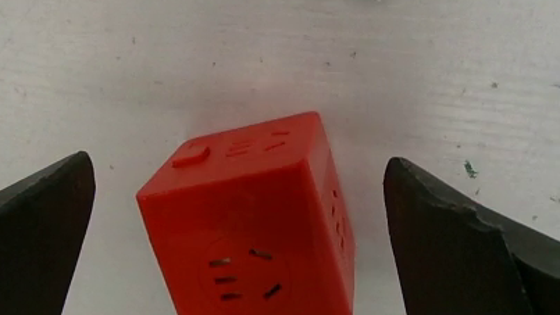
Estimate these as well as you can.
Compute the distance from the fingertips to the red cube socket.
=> 0.029 metres
